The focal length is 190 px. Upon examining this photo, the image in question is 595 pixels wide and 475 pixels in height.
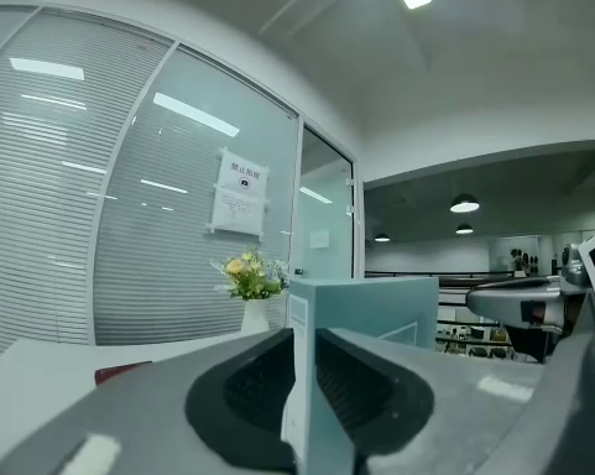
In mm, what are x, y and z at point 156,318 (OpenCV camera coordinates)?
(-644, 369, 700)

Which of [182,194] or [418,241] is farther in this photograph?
[418,241]

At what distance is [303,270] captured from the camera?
2.301 metres

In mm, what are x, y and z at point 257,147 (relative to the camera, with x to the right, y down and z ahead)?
(-260, -585, 1138)

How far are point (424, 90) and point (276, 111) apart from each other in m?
1.872

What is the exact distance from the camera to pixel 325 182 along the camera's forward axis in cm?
208.2

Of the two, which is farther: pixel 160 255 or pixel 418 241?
pixel 418 241

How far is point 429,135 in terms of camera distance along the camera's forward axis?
159.2 centimetres

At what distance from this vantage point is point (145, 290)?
685 millimetres

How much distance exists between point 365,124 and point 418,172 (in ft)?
3.338

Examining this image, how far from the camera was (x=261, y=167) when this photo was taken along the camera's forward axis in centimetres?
114.6

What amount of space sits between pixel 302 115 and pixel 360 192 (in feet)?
3.459

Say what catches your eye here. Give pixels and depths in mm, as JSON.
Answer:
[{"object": "box", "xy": [368, 320], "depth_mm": 168}]

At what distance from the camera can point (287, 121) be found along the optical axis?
1341 millimetres

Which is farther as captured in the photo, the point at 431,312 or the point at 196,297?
the point at 196,297

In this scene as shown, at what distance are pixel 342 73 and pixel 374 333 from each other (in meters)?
2.845

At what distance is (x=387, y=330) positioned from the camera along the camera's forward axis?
0.180 m

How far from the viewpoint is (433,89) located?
1.531m
